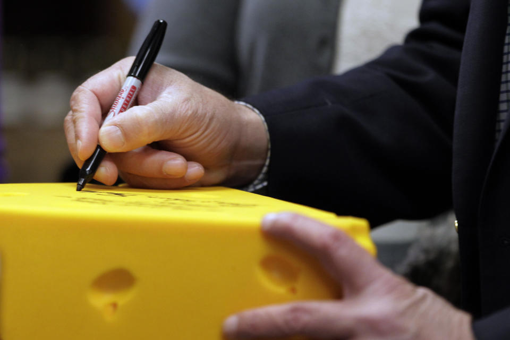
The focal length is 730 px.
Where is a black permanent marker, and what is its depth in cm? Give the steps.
Location: (127, 93)
Opposite edges: (77, 190), (163, 20)
Span in pixels = √((163 − 77)² + (190 − 20)²) = 191 px
True span ≈ 13.2 cm
Distance = focal length × true span / span in pixels = 730 × 13.2 / 191 = 50.5 cm
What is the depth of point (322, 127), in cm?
54.6
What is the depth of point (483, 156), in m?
0.473
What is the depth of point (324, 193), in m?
0.553
